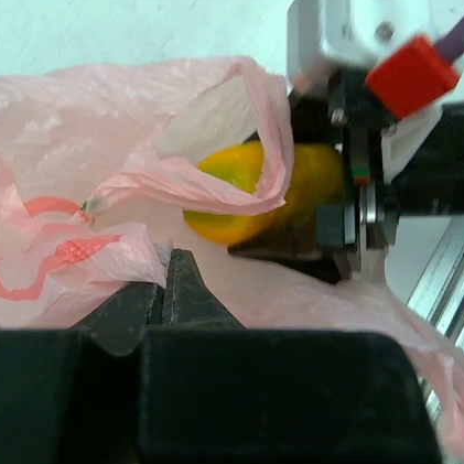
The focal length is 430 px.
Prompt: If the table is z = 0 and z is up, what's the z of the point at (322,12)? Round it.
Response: roughly 23 centimeters

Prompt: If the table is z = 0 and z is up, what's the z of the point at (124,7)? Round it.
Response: roughly 0 centimeters

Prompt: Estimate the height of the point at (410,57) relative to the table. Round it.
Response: roughly 25 centimeters

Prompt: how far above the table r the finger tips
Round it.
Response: roughly 21 centimeters

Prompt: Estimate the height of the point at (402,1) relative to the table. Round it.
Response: roughly 23 centimeters

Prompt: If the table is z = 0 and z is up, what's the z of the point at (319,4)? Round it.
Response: roughly 23 centimeters

